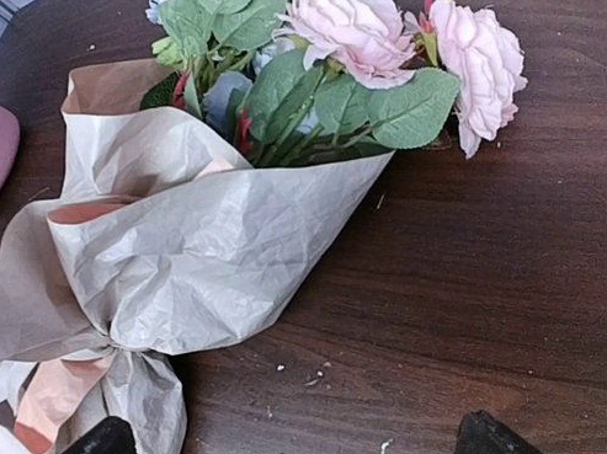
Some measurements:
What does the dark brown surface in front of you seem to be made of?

Wood, or something wood-look.

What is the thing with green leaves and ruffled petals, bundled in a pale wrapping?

It is a bouquet of flowers.

how much the gripper must go left-right, up-down and front-back for touching the pink blooms at 357,38, in cm? Return JSON. Positive means right and down and forward.

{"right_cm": 2.8, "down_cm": -9.3, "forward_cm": 12.1}

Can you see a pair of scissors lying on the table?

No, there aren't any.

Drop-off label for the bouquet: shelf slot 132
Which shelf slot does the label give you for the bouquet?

The label gives shelf slot 132.

If the end effector should aim straight at the paper cone at 197,247, what in-plane move is needed, in cm? Return JSON. Positive means right and down.

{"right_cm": -3.9, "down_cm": -1.0}

